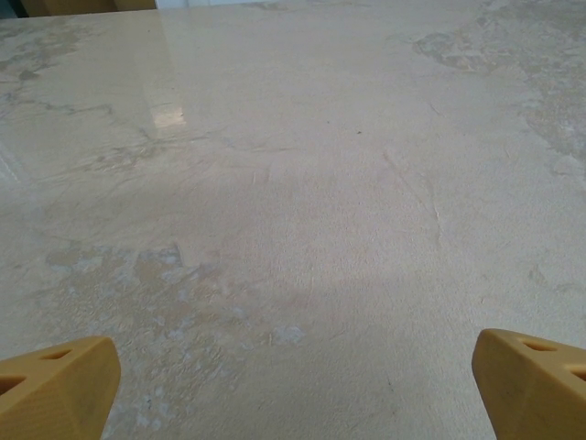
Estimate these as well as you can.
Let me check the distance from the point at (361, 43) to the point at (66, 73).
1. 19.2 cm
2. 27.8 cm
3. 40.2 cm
2.
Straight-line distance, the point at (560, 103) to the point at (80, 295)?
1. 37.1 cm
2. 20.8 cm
1.
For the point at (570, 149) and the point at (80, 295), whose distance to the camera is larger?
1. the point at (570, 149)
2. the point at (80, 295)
1.
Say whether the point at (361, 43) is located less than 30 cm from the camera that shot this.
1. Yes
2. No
2.
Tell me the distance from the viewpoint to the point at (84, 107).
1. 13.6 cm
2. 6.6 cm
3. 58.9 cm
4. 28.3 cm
4.
